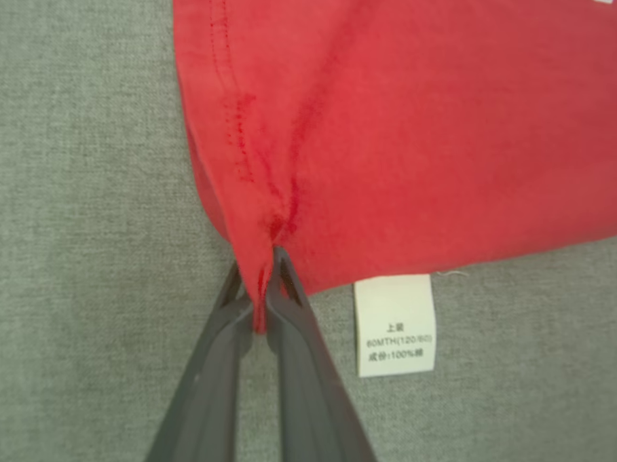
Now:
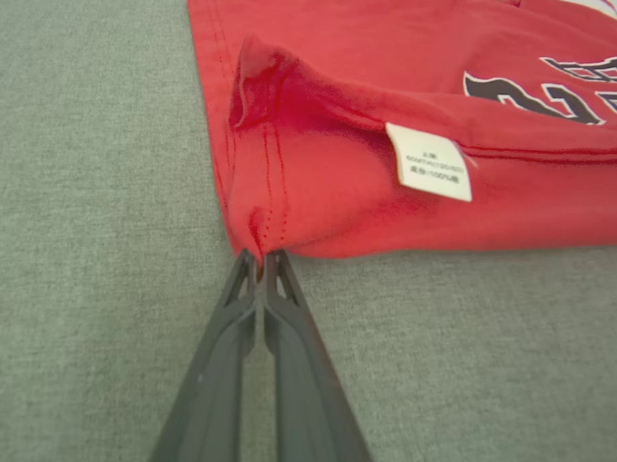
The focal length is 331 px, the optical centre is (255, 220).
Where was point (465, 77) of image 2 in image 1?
out of view
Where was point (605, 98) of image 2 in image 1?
out of view
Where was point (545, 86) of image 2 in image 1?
out of view
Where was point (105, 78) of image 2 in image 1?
out of view
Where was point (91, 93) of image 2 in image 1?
out of view
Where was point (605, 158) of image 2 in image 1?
out of view
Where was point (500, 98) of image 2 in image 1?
out of view
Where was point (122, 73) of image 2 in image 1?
out of view
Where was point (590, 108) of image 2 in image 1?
out of view
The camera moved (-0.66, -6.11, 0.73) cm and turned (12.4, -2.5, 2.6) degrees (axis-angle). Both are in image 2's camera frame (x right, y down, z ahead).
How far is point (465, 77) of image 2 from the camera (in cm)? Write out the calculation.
Match in image 1: out of view, so can't triangulate
Estimated depth: about 17.4 cm
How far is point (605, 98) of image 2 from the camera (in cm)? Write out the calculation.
Match in image 1: out of view, so can't triangulate
Estimated depth: about 17.7 cm
